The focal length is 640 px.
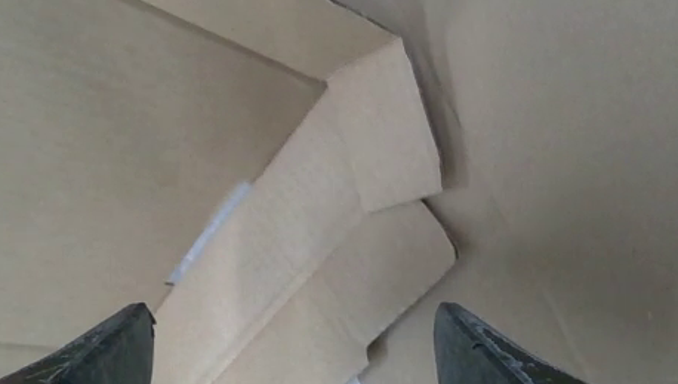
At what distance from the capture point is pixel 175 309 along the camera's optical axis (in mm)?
228

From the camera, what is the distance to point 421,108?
0.171 m

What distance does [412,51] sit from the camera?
17.4cm

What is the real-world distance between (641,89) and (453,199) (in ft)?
0.164

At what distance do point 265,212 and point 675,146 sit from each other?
0.116 m

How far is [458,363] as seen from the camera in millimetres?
129

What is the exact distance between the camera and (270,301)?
0.667ft

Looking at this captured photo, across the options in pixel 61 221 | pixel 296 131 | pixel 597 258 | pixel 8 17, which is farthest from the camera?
pixel 296 131

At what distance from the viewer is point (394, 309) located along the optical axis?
0.177m

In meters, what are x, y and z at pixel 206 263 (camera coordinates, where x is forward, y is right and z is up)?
(0.219, -0.046, -0.025)

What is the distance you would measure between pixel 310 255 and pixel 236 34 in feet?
0.229

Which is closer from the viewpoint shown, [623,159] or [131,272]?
[623,159]

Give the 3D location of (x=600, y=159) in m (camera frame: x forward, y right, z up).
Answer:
(0.148, 0.059, 0.007)

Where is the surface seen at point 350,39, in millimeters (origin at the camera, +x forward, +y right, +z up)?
(175, 3, 41)

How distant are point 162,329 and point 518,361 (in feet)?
0.522

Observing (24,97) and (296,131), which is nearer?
(24,97)

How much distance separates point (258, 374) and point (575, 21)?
5.46 inches

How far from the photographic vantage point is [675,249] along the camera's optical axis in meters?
0.139

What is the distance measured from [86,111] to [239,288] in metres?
0.081

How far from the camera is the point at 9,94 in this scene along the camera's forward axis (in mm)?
140

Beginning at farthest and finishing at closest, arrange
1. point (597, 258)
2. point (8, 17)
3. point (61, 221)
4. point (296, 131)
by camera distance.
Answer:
point (296, 131)
point (61, 221)
point (597, 258)
point (8, 17)

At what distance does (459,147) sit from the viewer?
0.166 metres

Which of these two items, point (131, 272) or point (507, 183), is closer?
point (507, 183)
